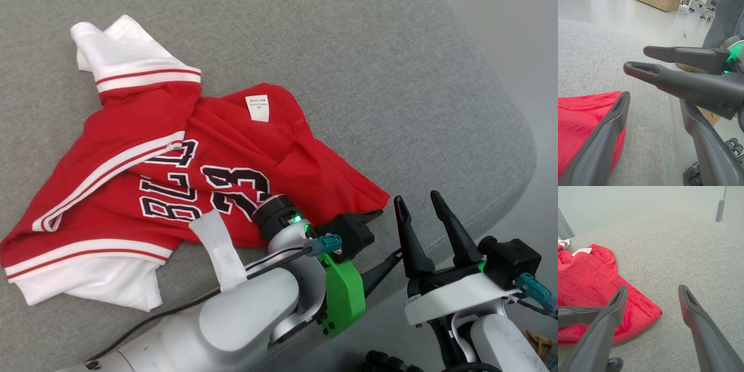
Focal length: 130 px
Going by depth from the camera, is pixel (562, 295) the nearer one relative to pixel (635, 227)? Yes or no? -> Yes.
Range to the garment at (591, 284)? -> Approximately 148 millimetres.
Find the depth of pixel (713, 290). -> Approximately 186 millimetres.
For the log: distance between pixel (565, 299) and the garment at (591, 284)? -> Approximately 35 millimetres.
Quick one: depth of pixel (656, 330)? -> Approximately 158 millimetres.
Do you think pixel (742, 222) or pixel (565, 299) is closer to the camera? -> Pixel (565, 299).
